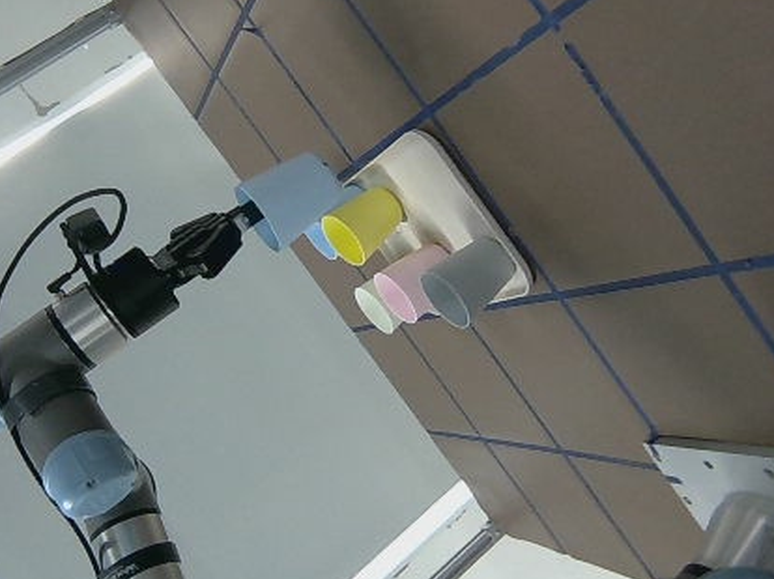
[request] the cup at 460,284, width
I need it in millimetres.
[reply] 64 mm
[request] The cup at 460,284 length? I need it in millimetres.
[reply] 104 mm
[request] Distance of the cup at 460,284 from the lens? I need it in millimetres.
[reply] 916 mm
